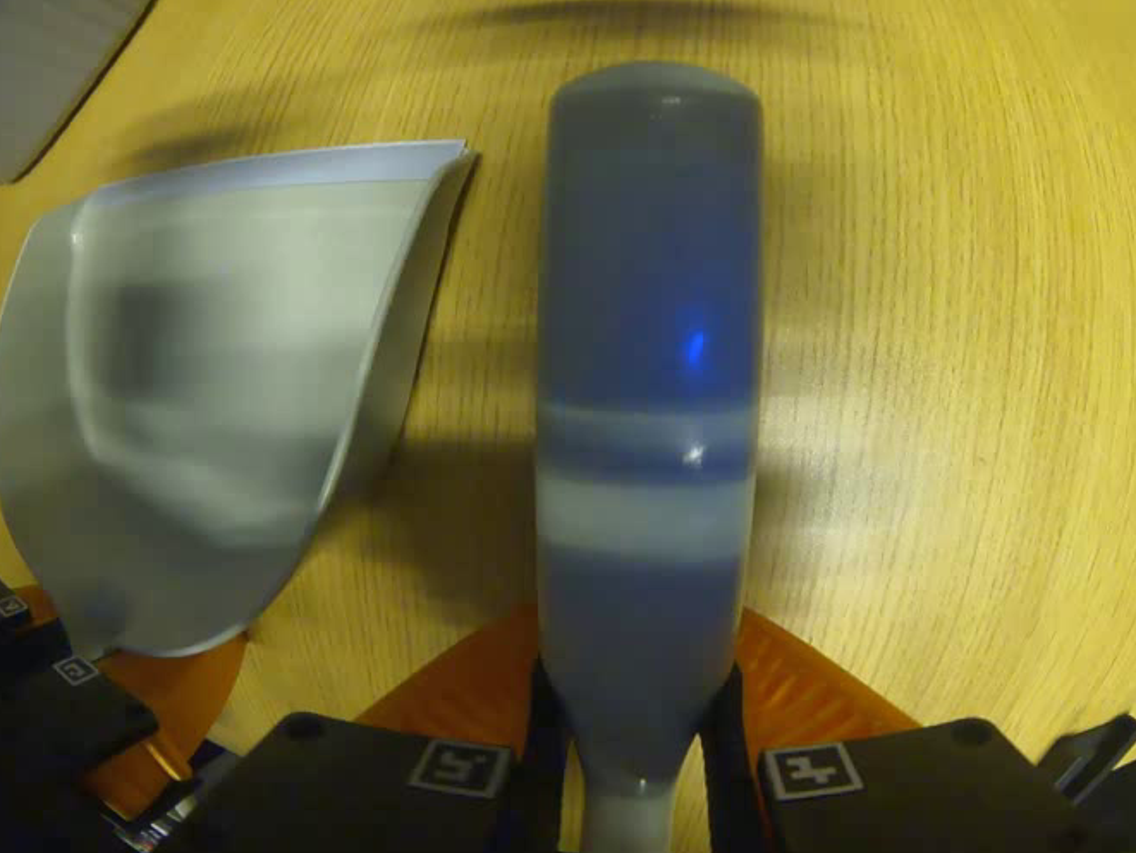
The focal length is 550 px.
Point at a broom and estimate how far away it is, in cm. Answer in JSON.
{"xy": [647, 349], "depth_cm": 7.6}
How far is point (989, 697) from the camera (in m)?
0.131
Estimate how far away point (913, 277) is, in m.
0.121
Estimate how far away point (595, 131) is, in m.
0.075
